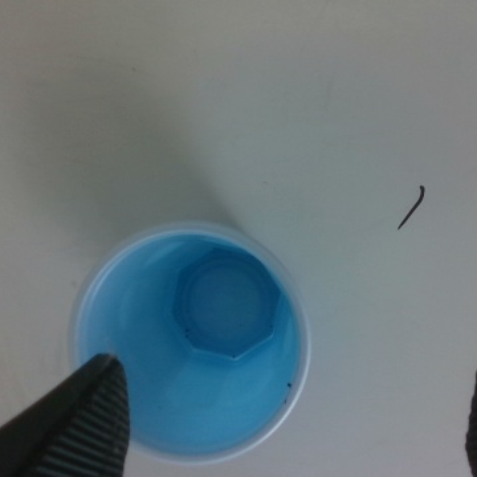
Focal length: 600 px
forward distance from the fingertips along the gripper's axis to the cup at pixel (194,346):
11.8 centimeters
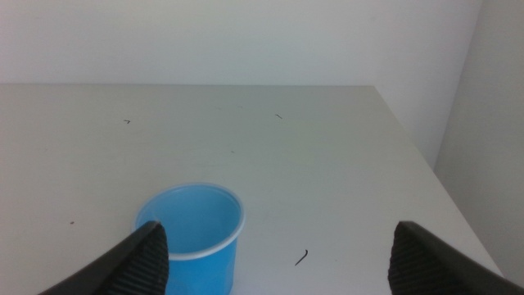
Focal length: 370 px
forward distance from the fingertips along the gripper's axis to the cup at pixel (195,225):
14.2 centimeters
